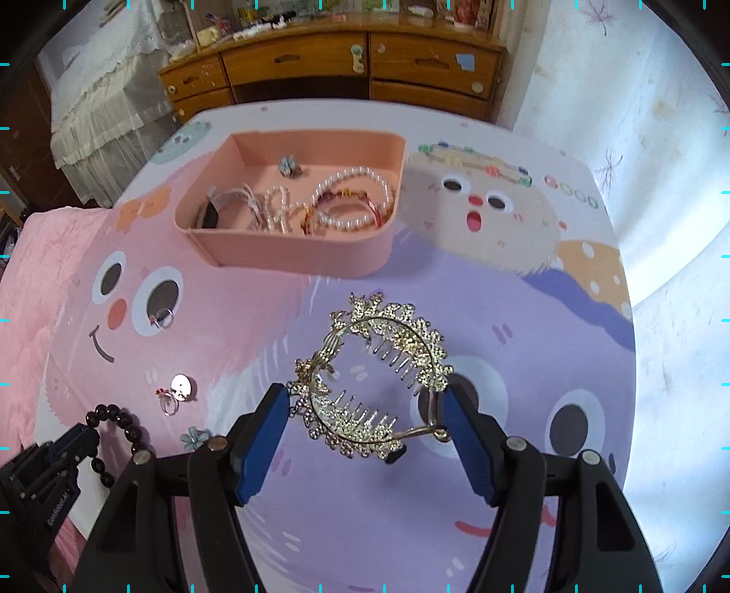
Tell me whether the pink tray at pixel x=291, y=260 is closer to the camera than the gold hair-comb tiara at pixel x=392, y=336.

No.

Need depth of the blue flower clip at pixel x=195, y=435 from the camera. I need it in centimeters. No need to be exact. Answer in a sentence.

The range from the camera to the blue flower clip at pixel x=195, y=435 is 16 centimeters.

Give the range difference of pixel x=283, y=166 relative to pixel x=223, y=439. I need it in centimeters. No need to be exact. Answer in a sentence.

How much farther pixel x=283, y=166 is than pixel x=223, y=439 from the camera: 17 centimeters.

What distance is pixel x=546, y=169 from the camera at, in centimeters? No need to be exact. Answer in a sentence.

The range from the camera to pixel x=546, y=169 is 26 centimeters.

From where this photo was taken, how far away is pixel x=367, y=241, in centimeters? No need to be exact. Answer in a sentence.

Along the camera's viewing axis, pixel x=367, y=241 is 16 centimeters out.

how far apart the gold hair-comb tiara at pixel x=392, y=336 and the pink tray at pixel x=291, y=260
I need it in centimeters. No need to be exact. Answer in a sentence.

The straight-line distance between the gold hair-comb tiara at pixel x=392, y=336 and the pink tray at pixel x=291, y=260 is 10 centimeters.

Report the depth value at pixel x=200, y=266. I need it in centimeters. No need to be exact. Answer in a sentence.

Seen from the camera, pixel x=200, y=266 lies at a depth of 21 centimeters.

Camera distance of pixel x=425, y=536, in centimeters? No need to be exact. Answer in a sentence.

In camera coordinates, pixel x=425, y=536 has a depth of 13 centimeters.

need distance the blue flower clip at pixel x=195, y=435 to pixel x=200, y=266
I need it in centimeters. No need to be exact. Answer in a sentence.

Measured in 3D, the distance from the blue flower clip at pixel x=195, y=435 to pixel x=200, y=266 is 14 centimeters.

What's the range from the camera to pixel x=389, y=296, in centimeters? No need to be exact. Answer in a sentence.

The camera sees pixel x=389, y=296 at a depth of 20 centimeters.

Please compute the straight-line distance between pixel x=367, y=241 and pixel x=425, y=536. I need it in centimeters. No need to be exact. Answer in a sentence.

The segment joining pixel x=367, y=241 and pixel x=425, y=536 has a length of 19 centimeters.

